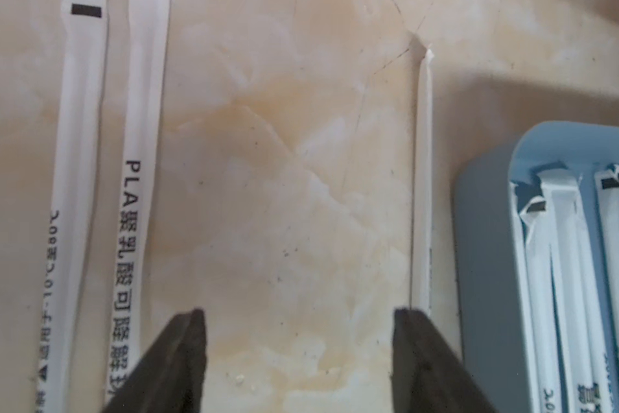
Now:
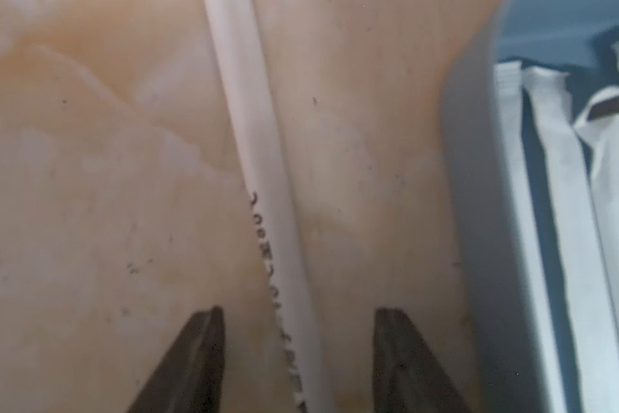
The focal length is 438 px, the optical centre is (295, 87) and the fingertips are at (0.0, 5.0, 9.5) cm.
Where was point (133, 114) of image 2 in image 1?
[294, 159]
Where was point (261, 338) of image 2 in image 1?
[352, 306]
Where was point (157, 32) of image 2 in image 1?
[312, 113]
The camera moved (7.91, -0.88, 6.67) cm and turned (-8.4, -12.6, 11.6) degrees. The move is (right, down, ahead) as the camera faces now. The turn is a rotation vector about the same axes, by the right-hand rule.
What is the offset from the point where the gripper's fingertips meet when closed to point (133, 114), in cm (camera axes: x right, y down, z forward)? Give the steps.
Same point in image 1: (294, 159)
Lens distortion: small
With the camera's turn undone = (294, 159) rotated by (8.4, 12.6, -11.6) degrees = (399, 84)
Parallax in x = 399 - 133 = 266 px
Pixels from centre = 399 - 295 = 104 px
Depth = (focal length * move right - pixels from centre * move ahead) / parallax = (438 * 7.91 - 104 * 6.67) / 266 = (3464.58 - 693.68) / 266 = 2770.9 / 266 = 10.4 cm
Right of the camera = (x - centre x) * depth / focal length = (133 - 295) * 10.4 / 438 = -3.8 cm
Down from the camera = (y - centre y) * depth / focal length = (114 - 87) * 10.4 / 438 = 0.6 cm
From the fingertips = (right, down, depth) - fingertips = (-3.8, 0.6, 10.4) - (0.0, 5.0, 9.5) = (-3.8, -4.4, 0.9) cm
Would the fingertips close on that exact spot? no
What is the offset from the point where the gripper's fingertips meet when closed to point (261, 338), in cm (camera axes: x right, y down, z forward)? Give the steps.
Same point in image 1: (352, 306)
Lens distortion: small
With the camera's turn undone = (352, 306) rotated by (8.4, 12.6, -11.6) degrees = (485, 217)
Parallax in x = 485 - 261 = 224 px
Pixels from centre = 485 - 295 = 190 px
Depth = (focal length * move right - pixels from centre * move ahead) / parallax = (438 * 7.91 - 190 * 6.67) / 224 = (3464.58 - 1267.3) / 224 = 2197.28 / 224 = 9.8 cm
Right of the camera ≈ -0.8 cm
Down from the camera ≈ 5.3 cm
From the fingertips = (right, down, depth) - fingertips = (-0.8, 5.3, 9.8) - (0.0, 5.0, 9.5) = (-0.8, 0.3, 0.3) cm
Would the fingertips close on that exact spot? yes
